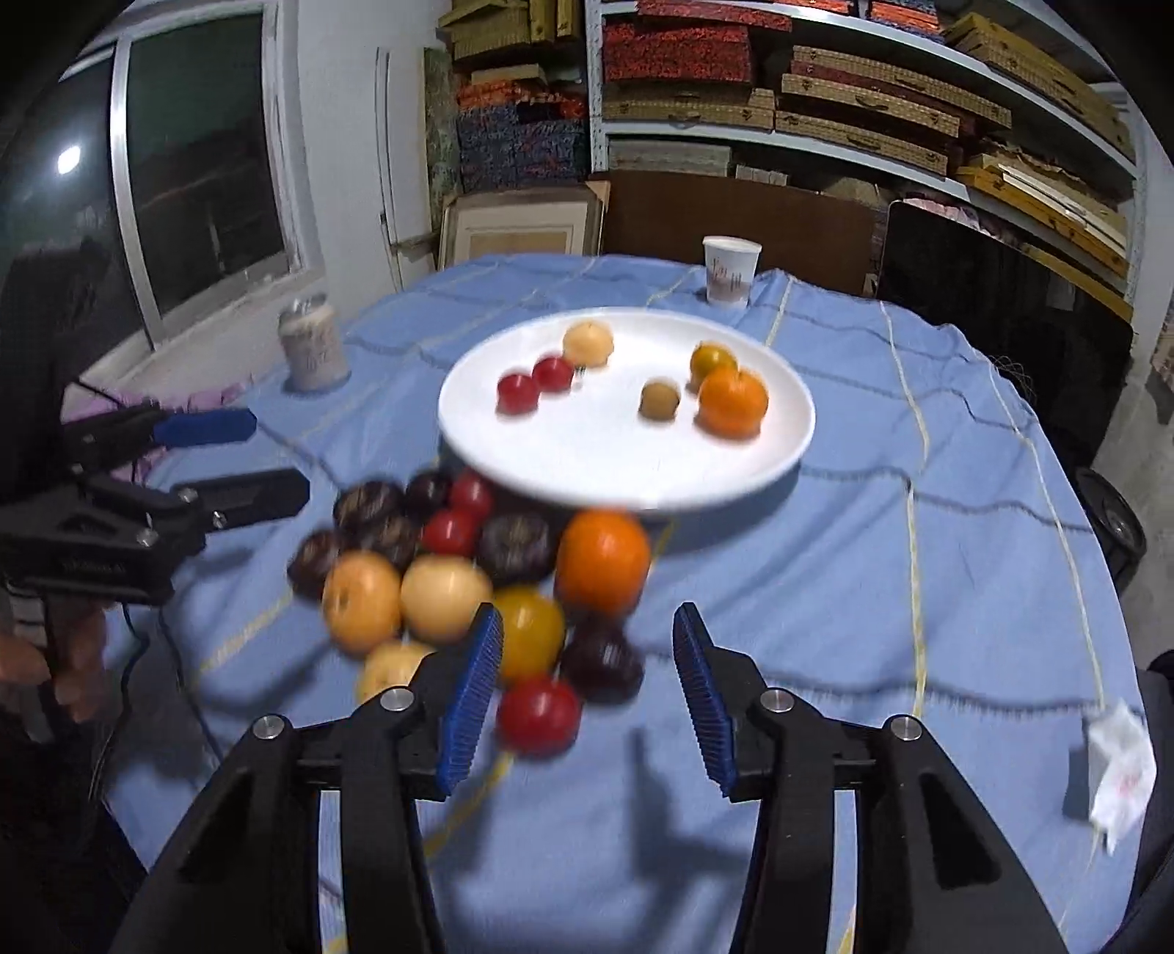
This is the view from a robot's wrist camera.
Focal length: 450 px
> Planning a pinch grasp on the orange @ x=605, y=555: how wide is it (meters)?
~0.040 meters
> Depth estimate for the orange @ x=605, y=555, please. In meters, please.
~0.185 meters
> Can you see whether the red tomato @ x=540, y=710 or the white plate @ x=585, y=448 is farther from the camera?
the white plate
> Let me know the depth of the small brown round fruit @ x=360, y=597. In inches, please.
~6.9 inches
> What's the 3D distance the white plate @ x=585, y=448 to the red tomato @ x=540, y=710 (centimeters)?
~17.7 centimeters
